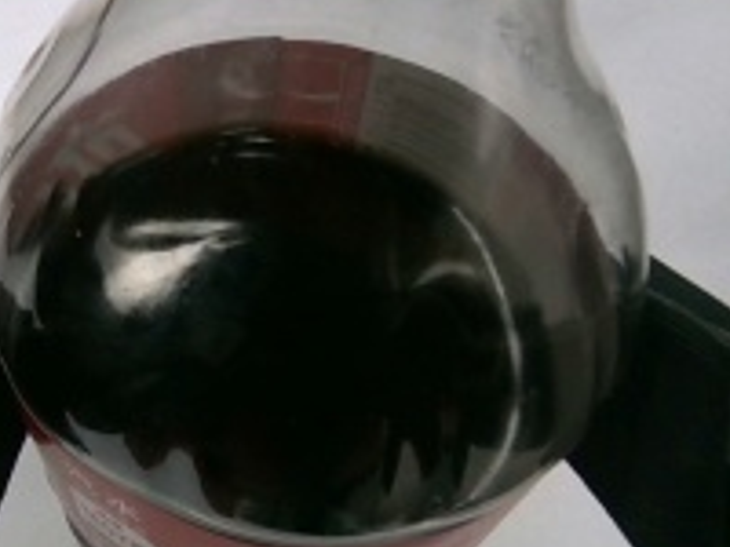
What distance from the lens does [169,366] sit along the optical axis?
6.8cm

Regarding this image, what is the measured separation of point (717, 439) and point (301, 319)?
0.044m

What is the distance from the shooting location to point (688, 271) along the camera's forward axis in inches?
10.92

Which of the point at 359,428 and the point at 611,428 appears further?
the point at 611,428

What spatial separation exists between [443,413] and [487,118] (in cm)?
2.6

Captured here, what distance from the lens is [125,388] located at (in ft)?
0.226

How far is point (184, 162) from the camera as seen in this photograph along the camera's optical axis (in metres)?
0.067

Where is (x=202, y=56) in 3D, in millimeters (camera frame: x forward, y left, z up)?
(66, 14, 18)

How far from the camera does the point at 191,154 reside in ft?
0.220

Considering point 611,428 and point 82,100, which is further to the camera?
point 611,428

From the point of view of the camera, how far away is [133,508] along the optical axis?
75 millimetres

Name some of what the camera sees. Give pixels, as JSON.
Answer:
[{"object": "small glass cola bottle", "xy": [308, 377]}]

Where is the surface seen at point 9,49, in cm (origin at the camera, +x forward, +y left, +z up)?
(28.3, 13.5, 8.6)

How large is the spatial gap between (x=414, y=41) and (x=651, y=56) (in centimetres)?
30.4

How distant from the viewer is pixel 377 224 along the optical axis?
0.069 meters

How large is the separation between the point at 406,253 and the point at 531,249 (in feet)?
0.040

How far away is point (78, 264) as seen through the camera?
6.9cm

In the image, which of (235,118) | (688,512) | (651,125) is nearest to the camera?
(235,118)
